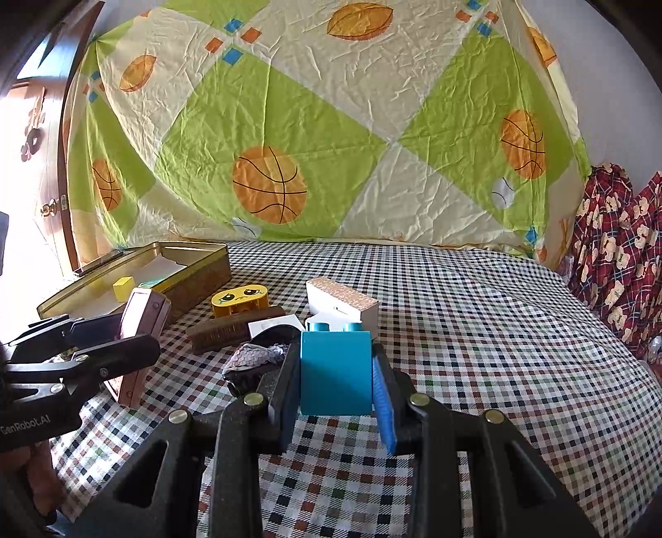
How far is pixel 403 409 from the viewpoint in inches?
2.85

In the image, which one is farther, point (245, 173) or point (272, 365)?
point (245, 173)

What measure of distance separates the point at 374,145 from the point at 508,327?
37.3 centimetres

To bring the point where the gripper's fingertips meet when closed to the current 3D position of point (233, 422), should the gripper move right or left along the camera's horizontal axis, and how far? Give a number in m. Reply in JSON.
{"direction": "left", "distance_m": 0.031}

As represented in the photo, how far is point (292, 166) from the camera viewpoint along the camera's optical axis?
1.438ft

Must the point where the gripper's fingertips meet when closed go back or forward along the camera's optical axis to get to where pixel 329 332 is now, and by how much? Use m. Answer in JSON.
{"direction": "back", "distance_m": 0.021}

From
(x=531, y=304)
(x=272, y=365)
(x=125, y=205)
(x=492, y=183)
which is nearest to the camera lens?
(x=272, y=365)

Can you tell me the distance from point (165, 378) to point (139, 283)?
24.8 cm

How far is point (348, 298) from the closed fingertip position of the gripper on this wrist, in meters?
0.102

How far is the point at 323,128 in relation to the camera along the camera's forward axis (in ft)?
1.329

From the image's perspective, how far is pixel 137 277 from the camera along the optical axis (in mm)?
341

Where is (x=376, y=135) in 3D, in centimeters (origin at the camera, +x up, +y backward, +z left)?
(27.3, -40.5, -7.7)

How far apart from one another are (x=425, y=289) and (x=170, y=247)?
1.430 feet

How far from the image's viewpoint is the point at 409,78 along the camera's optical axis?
0.348m

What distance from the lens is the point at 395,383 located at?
3.39 inches

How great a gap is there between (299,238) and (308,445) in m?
0.430

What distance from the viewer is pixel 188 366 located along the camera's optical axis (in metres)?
0.190

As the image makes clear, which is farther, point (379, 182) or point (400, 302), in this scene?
point (379, 182)

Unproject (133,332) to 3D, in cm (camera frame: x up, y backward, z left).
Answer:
(-2.7, -11.0, 11.4)

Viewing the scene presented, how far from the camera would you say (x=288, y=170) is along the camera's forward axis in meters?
0.441

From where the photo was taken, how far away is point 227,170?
17.49 inches

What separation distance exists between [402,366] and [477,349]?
82 millimetres

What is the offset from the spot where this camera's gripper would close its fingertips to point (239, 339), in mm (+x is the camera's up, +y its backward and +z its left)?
(-16, -96, 91)

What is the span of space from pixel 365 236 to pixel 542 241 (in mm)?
412

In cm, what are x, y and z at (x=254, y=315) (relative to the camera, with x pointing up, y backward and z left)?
(-2.9, -23.1, 7.5)

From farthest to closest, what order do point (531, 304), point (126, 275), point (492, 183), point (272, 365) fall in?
point (492, 183) → point (126, 275) → point (531, 304) → point (272, 365)

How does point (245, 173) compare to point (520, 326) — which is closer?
point (520, 326)
